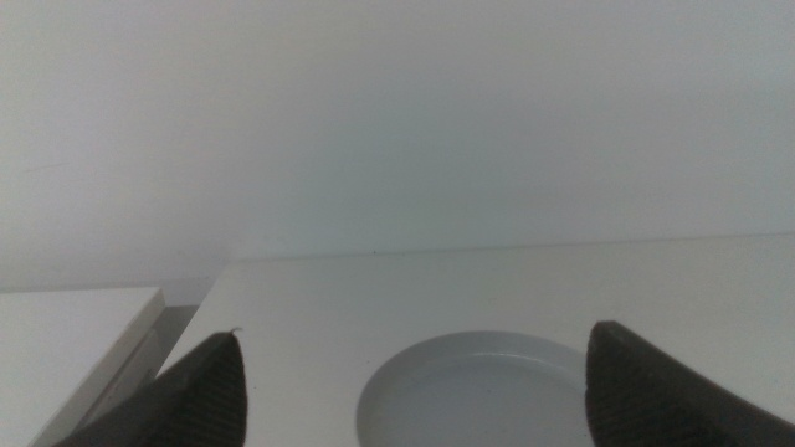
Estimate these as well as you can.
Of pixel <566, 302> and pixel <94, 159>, pixel <94, 159> is higher.
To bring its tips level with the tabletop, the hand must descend 7.9 inches.
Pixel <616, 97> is 6.6 inches above the tabletop.
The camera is 10.8 inches above the tabletop.
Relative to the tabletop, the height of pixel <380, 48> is 9.2 inches.
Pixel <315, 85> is 7.8 inches above the tabletop.
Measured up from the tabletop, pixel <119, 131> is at 6.4 inches.
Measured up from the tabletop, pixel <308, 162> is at 4.6 inches.
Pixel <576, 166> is 3.8 inches above the tabletop.
